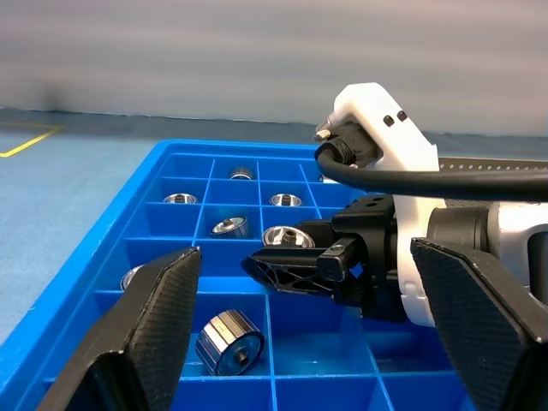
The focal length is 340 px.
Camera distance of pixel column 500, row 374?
about 66 mm
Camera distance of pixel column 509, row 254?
about 127 mm
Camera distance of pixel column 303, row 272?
about 180 mm
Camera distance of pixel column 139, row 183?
about 257 mm
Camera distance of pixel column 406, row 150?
about 144 mm
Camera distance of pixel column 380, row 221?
about 159 mm
